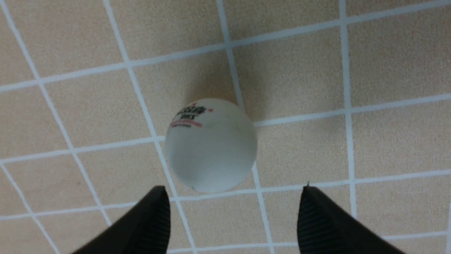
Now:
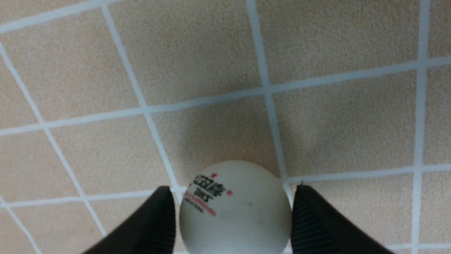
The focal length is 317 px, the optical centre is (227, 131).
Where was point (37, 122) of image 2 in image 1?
[33, 78]
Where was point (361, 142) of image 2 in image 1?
[303, 88]
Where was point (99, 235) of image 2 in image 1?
[86, 187]
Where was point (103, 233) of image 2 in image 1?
[89, 186]
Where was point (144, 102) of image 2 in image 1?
[127, 57]
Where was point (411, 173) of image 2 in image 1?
[343, 114]
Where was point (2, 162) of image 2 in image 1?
out of view
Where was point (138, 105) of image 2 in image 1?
[122, 60]
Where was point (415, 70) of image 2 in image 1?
[338, 26]
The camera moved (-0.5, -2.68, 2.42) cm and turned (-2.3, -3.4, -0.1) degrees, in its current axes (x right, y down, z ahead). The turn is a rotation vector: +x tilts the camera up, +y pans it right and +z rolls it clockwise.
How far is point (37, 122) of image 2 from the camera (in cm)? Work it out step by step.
Same point in image 1: (33, 78)
Lens distortion: small
With the camera's turn undone = (33, 78) rotated by (2.3, 3.4, 0.1) degrees = (57, 67)
Disparity in y = 67 - 122 = -55 px
Pixels from centre = 67 - 131 = -64 px
Depth = (focal length * move down - pixels from centre * move ahead) / disparity = (317 * (-2.68) - (-64) * 2.42) / (-55) = (-849.56 - (-154.88)) / (-55) = -694.68 / (-55) = 12.6 cm
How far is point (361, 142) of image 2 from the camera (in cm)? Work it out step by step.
Same point in image 1: (303, 88)
Lens distortion: small
With the camera's turn undone = (303, 88) rotated by (2.3, 3.4, 0.1) degrees = (324, 74)
Disparity in y = 74 - 142 = -68 px
Pixels from centre = 74 - 131 = -57 px
Depth = (focal length * move down - pixels from centre * move ahead) / disparity = (317 * (-2.68) - (-57) * 2.42) / (-68) = (-849.56 - (-137.94)) / (-68) = -711.62 / (-68) = 10.5 cm
